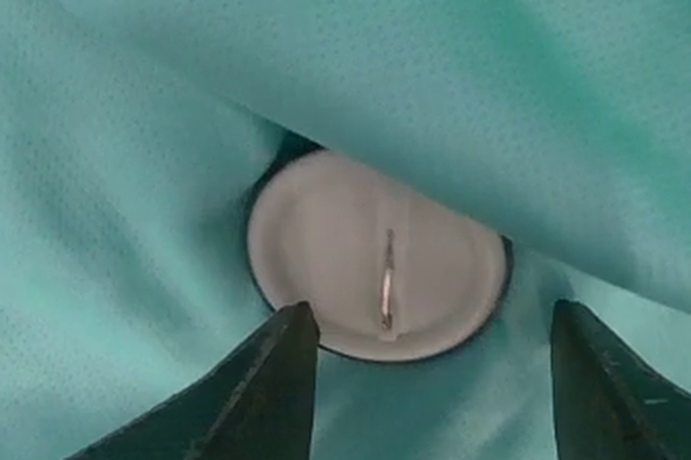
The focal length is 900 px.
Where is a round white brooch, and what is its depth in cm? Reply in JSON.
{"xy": [378, 258], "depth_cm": 14.2}
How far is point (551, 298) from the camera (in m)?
0.151
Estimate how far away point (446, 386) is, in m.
0.157
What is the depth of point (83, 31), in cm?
13.5
